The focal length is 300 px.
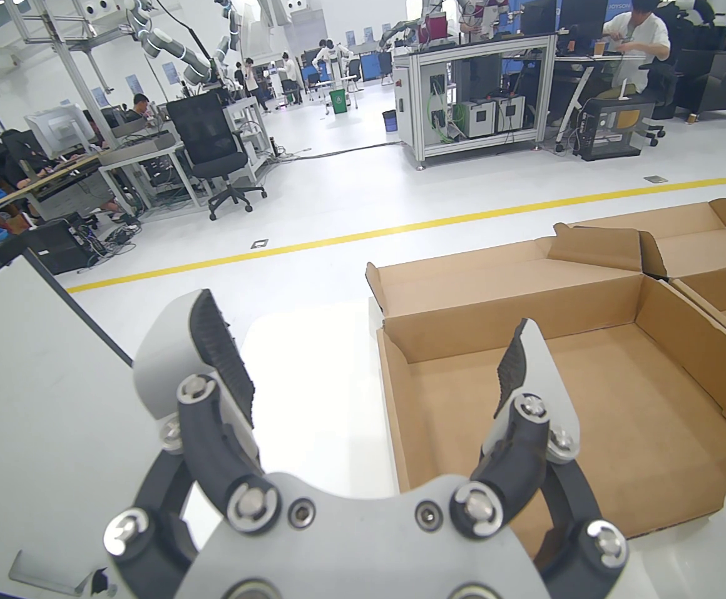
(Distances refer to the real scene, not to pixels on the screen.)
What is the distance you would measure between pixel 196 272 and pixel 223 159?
1.34m

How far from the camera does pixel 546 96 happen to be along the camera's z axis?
2.67 meters

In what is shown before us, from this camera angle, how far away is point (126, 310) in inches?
78.15

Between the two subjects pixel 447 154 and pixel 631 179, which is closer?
pixel 631 179

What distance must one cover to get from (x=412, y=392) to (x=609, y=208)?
7.559 ft

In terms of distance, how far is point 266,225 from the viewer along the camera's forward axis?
259.2 cm

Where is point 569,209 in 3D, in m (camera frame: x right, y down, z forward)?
(1.361, -0.590, 1.927)

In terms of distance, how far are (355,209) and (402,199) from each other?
39.6 centimetres

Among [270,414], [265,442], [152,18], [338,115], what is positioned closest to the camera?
[265,442]

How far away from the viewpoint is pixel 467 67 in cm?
281.7

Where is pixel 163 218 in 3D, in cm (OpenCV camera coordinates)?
(-222.9, -90.3, 328.3)

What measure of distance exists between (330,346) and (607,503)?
13.05 inches

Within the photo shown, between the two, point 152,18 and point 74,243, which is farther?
point 152,18

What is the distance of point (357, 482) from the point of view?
0.28 meters

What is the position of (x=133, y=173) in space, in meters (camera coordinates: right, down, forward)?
(-2.701, -1.490, 3.412)

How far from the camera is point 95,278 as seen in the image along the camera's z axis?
2486 mm

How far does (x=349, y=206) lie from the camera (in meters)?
2.57

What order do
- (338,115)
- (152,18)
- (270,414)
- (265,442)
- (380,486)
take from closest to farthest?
(380,486) < (265,442) < (270,414) < (152,18) < (338,115)

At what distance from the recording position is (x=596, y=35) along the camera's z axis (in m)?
2.24

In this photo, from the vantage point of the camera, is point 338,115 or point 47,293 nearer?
point 47,293

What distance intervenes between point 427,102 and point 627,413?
10.226 ft

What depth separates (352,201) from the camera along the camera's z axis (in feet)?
8.67

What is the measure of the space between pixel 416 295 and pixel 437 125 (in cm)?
304.0
